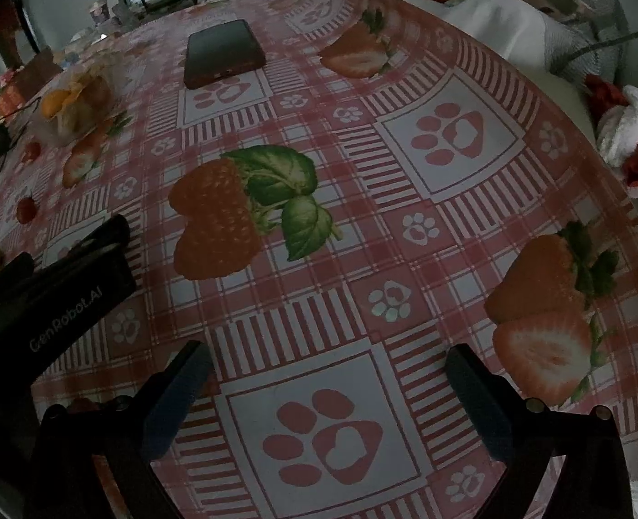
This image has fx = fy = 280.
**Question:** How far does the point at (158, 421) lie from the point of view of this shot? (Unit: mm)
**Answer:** I'd estimate 64 millimetres.

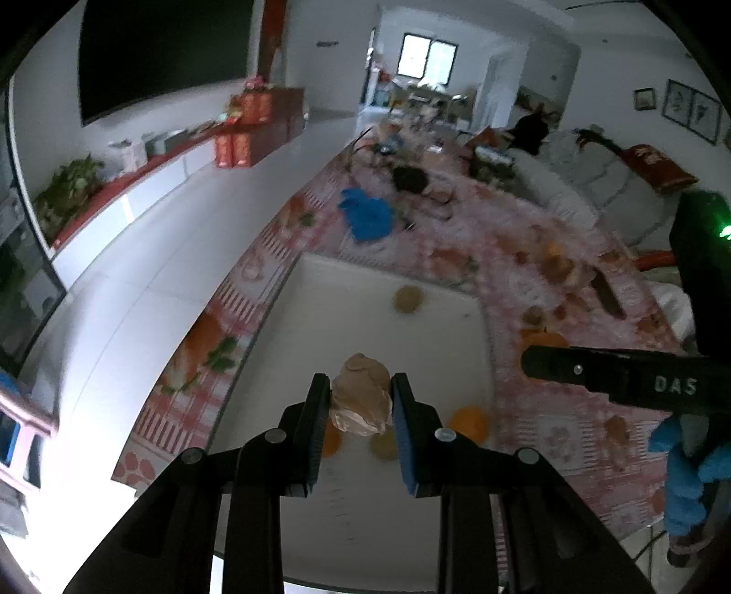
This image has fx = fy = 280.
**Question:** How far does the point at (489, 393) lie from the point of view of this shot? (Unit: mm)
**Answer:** I'd estimate 218 millimetres.

